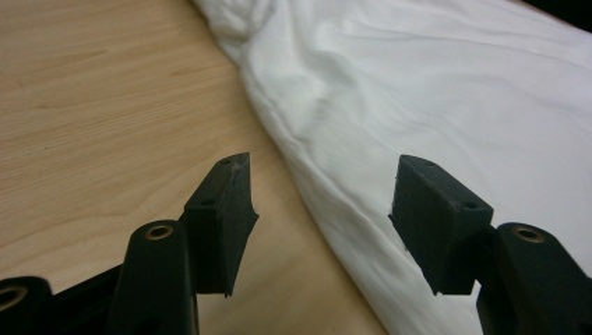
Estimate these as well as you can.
[request] distance camera point (37, 95)
I need it in mm. Digits only.
[reply] 213
[request] So is point (536, 183) further from the camera than 500 mm, would you say? Yes or no?
[reply] no
[request] Is point (345, 268) further away from the camera than point (464, 43)? Yes or no?
[reply] no
